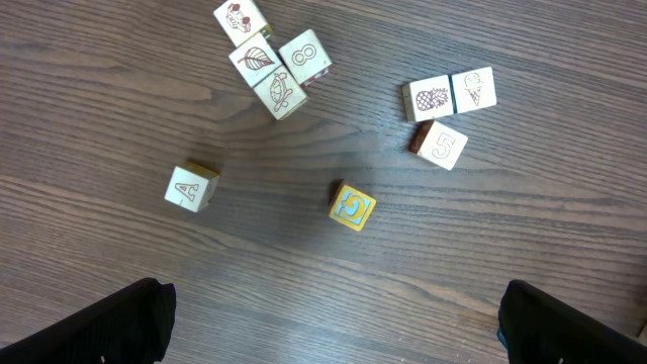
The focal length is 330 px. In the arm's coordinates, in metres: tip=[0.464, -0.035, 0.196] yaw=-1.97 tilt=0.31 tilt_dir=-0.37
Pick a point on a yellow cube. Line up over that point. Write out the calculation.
Yellow cube: at (354, 203)
Spot straight below the gripper: (325, 187)
Offset right in the image ≈ 0.023 m
Offset up in the image ≈ -0.008 m
Image right, in the arm's axes = (cos(yaw), sin(yaw)) = (cos(-1.97), sin(-1.97)) = (-0.389, -0.921)
Image up, in the arm's axes = (-sin(yaw), cos(yaw)) = (0.921, -0.389)
Move = offset right × image right + offset up × image up = 0.023 × (-0.389, -0.921) + (-0.008) × (0.921, -0.389) = (-0.016, -0.018) m
New position = tip + move = (0.464, -0.035) + (-0.016, -0.018) = (0.448, -0.053) m
Length of the move = √((-0.016)² + (-0.018)²) = 0.024 m
Lined up already (within 0.02 m)? 0.024 ≥ 0.02, so no
